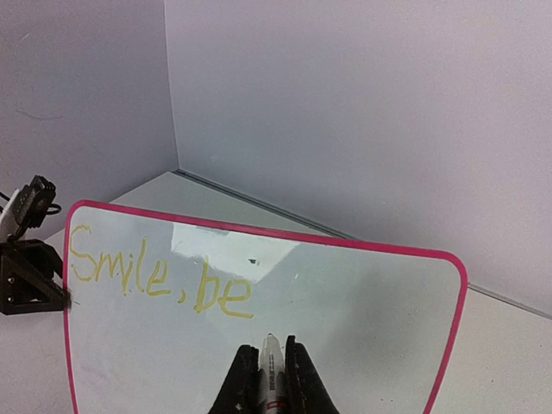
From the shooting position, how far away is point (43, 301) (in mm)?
226

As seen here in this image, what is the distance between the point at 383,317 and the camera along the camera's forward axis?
18.8 centimetres

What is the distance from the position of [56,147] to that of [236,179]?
475 mm

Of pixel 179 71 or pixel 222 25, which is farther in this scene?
pixel 179 71

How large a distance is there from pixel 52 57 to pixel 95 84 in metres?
0.136

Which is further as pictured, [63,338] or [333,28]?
[333,28]

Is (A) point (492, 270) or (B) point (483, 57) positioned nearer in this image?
(B) point (483, 57)

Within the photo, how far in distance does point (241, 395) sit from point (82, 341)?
0.864 ft

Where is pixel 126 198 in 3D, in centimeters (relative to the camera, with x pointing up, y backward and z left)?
(2.5, -75.4, 39.2)

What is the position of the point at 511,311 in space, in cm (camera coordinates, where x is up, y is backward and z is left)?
(-19.5, -41.2, -45.5)

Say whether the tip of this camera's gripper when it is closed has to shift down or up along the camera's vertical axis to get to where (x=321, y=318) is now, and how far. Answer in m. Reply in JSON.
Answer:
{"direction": "down", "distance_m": 0.026}

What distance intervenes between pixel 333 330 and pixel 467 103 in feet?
1.357

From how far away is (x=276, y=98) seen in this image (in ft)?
1.987

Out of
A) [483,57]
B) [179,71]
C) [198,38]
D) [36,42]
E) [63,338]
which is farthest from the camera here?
[179,71]

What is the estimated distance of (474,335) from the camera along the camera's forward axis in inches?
15.09

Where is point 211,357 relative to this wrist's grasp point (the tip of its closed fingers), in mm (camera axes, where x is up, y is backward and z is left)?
(-66, -117, 47)

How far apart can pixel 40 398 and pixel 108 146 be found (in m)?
0.605

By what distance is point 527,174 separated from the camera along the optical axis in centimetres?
35.9

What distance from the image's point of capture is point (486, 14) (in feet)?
0.971

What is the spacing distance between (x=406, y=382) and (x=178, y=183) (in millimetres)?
766

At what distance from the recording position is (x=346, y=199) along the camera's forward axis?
61.4 cm

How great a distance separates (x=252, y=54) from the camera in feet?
1.926

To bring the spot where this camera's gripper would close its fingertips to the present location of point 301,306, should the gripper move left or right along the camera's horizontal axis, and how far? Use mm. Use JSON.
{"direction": "right", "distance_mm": 20}

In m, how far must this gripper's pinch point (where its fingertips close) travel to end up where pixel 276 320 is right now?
0.111

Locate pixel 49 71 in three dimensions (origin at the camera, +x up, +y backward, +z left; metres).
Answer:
(0.300, -0.485, 0.482)

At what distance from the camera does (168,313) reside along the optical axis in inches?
8.53

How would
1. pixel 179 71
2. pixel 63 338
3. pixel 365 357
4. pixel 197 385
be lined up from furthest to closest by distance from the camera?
pixel 179 71, pixel 63 338, pixel 197 385, pixel 365 357
